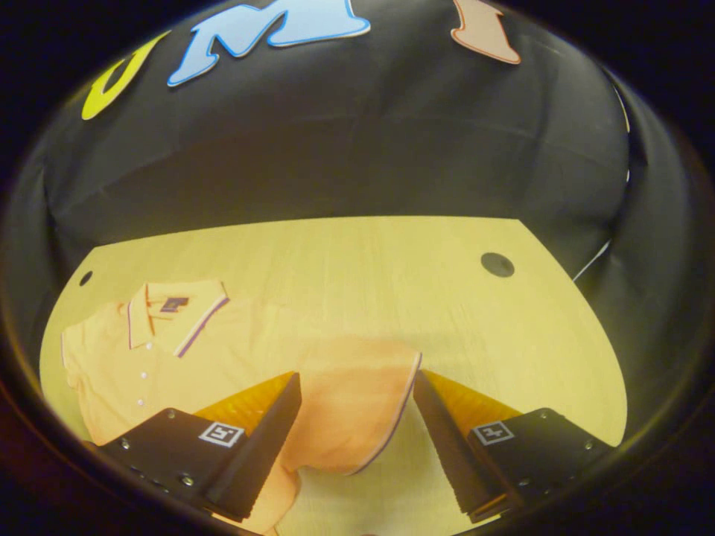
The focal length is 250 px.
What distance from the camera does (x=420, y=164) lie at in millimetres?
382

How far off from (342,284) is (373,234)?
138 millimetres

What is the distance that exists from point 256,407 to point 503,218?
1.831 feet

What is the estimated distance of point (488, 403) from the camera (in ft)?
0.298

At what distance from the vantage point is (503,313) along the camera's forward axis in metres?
0.250

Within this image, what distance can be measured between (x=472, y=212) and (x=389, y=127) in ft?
0.848

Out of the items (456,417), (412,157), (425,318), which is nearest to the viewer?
(456,417)

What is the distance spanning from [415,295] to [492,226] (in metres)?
0.277

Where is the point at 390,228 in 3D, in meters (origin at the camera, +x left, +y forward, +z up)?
(-0.059, 0.418, 0.081)

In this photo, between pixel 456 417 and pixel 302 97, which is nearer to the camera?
pixel 456 417

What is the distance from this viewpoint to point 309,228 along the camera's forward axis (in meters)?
0.422

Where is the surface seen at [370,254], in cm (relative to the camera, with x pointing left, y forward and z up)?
(-2.0, 35.8, 2.3)

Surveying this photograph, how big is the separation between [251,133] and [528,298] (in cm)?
52.0

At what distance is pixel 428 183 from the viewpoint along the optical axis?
1.344ft

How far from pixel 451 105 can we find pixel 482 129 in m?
0.077

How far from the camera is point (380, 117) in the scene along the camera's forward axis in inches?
12.61

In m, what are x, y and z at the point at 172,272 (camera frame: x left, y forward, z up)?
(0.325, 0.329, -0.005)

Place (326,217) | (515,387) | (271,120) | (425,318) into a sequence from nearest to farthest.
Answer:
(515,387)
(425,318)
(271,120)
(326,217)

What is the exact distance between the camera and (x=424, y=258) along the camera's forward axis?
344mm

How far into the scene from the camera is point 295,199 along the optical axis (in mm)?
424

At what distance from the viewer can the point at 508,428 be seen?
0.059 meters

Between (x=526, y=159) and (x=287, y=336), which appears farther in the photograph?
(x=526, y=159)

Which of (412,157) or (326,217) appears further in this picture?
(326,217)
